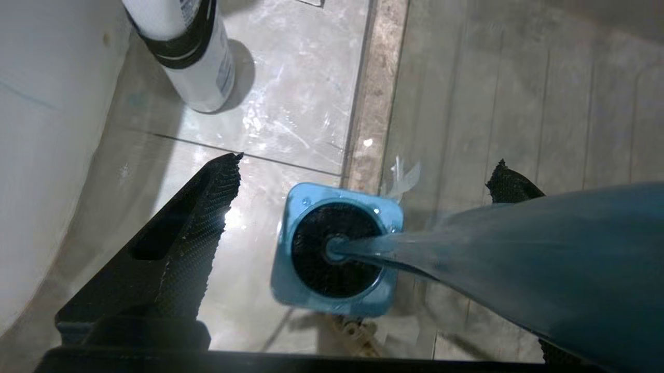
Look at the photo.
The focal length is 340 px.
Please determine how far apart pixel x=557, y=171 and pixel x=594, y=101 are. (in cm) Roughly is fine. Leave out the unit.
Answer: 12
Please determine how far apart pixel x=196, y=110 and pixel x=99, y=40 are. (in cm) Roughly is fine. Leave out the unit.
Answer: 13
Please determine how far apart pixel x=595, y=27 and pixel x=584, y=143 are. (in cm) Roughly is fine. Leave out the unit.
Answer: 17
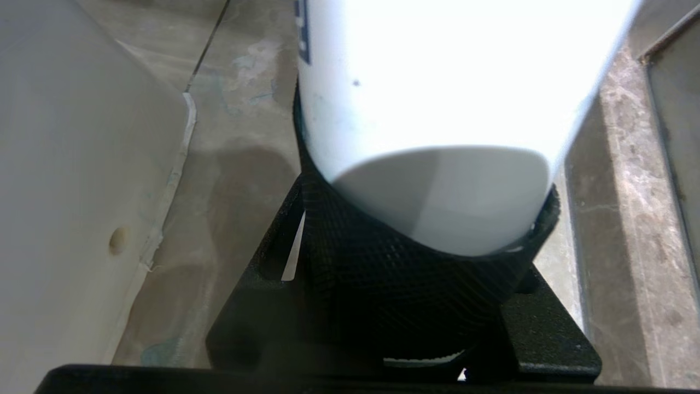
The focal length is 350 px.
Please determine how far apart pixel x=272, y=167 and pixel x=607, y=156 are. (in cm) Roughly is fine. Leave out the unit.
Answer: 23
Please determine how far apart pixel x=605, y=115 and pixel x=44, y=196 are. (in cm) Roughly is fine. Leave out the unit.
Answer: 33
Please determine how far apart pixel x=95, y=356 and pixel x=139, y=242 are. (in cm) Roughly is fine. Leave out the unit.
Answer: 7
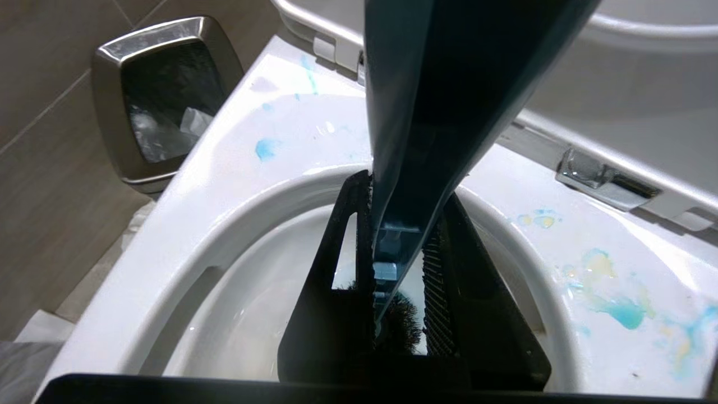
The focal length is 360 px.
Please determine how far apart pixel x=119, y=119 and pixel x=548, y=188 are. (in cm) Roughly is fine. Leave out the unit.
Answer: 48
Please determine how far apart pixel x=504, y=188 and pixel x=595, y=214 are. (in cm) Roughly is fine. Leave out the unit.
Answer: 7
Please determine how far apart pixel x=289, y=182 and pixel x=307, y=49 are. (in cm) Roughly is fine. Leave out the unit.
Answer: 12
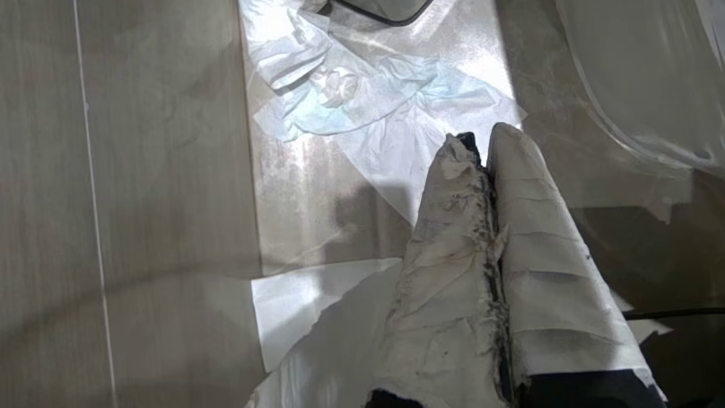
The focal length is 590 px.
Please determine how far apart pixel x=496, y=95 and pixel x=608, y=208 are. (in cm) Roughly is fine. Leave out the unit.
Answer: 17
Please determine how far apart pixel x=687, y=175 and pixel x=127, y=288 are. (in cm) Roughly is fine. Leave out the unit.
Answer: 54
Please determine how far apart pixel x=281, y=102 and pixel x=363, y=174 are. (in cm) Roughly is fine. Leave out the unit.
Answer: 12
